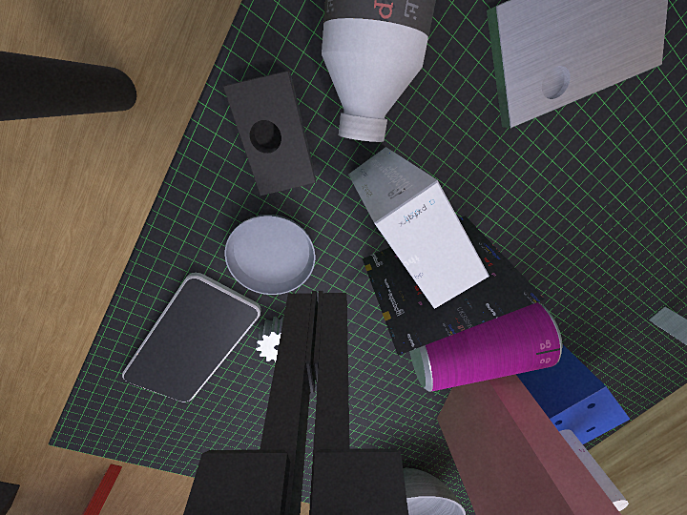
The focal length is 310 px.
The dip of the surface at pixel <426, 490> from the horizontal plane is 76°.
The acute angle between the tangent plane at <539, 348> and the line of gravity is 69°.
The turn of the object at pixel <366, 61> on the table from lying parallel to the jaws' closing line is 82°.
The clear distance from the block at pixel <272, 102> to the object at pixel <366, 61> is 0.8 inches.
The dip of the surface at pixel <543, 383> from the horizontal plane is 90°.
